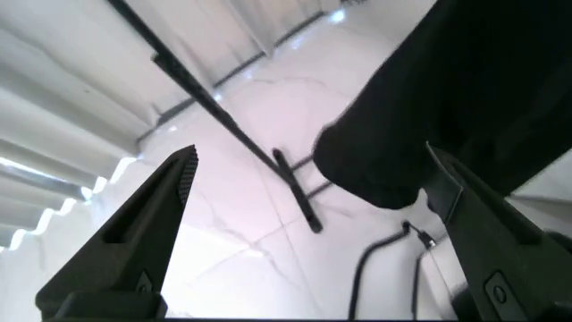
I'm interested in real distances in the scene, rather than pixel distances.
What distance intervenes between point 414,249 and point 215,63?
130.8 centimetres

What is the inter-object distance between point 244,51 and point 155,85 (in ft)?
1.679

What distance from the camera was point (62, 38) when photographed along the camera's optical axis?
1.193m

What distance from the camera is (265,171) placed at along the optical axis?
1289mm

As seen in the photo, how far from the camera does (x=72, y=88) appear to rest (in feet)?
4.422

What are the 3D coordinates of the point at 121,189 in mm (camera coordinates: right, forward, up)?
(-903, 1594, -147)

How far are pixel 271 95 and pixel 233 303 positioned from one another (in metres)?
0.958

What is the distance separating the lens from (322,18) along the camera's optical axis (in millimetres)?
1555

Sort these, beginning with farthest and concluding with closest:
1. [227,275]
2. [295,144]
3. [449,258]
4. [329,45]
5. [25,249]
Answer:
[25,249], [329,45], [295,144], [227,275], [449,258]

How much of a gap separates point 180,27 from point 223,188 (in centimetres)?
78.3

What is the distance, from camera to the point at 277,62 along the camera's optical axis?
155.9cm

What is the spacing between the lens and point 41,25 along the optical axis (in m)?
1.128

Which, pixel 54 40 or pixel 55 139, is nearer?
pixel 54 40

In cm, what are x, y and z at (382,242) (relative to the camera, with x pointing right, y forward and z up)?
(32.9, 97.8, -27.0)

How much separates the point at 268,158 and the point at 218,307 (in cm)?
61.0

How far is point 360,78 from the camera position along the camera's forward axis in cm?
131.3

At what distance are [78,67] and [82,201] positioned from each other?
77.5 cm

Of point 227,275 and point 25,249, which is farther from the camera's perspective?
point 25,249

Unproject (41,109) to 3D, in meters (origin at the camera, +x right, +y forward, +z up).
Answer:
(-1.062, 1.254, 0.231)

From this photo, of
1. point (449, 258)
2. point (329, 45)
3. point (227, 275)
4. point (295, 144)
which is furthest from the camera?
point (329, 45)

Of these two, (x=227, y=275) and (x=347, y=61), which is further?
(x=347, y=61)

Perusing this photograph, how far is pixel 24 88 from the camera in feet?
3.948

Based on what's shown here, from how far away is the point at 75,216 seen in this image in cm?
163.2
